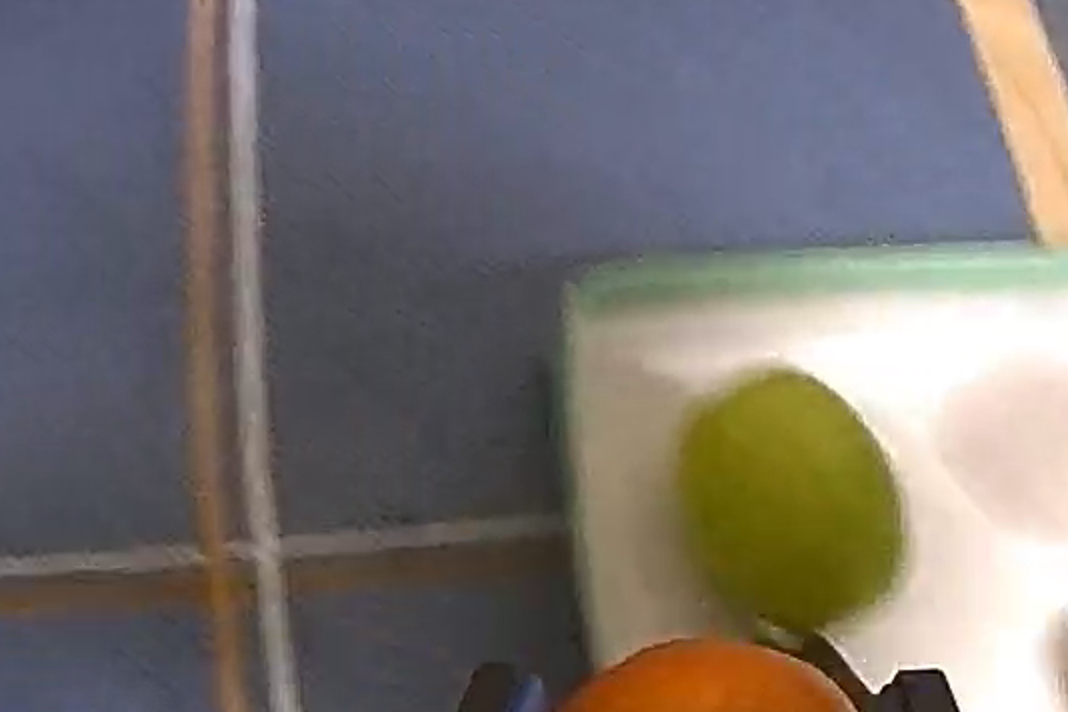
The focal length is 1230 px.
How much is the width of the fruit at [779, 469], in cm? 3.9 centimeters
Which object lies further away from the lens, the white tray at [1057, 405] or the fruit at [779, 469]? the white tray
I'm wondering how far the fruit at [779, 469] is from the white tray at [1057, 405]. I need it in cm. 9.5 centimeters
